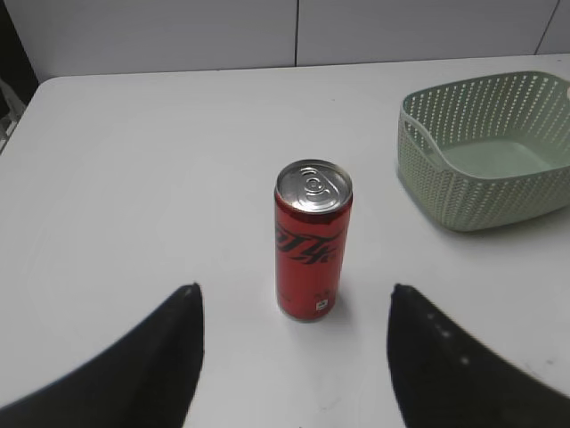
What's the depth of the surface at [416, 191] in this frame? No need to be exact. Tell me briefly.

Along the camera's viewing axis, the surface at [416, 191] is 0.50 m out.

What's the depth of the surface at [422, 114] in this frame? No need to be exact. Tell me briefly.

Along the camera's viewing axis, the surface at [422, 114] is 0.54 m out.

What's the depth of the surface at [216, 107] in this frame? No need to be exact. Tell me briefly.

Along the camera's viewing axis, the surface at [216, 107] is 0.67 m out.

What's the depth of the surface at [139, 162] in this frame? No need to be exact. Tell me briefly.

Along the camera's viewing axis, the surface at [139, 162] is 0.57 m out.

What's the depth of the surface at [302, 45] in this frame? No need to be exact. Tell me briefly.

Along the camera's viewing axis, the surface at [302, 45] is 0.75 m out.

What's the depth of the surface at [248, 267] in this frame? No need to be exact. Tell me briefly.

Along the camera's viewing axis, the surface at [248, 267] is 0.45 m out.

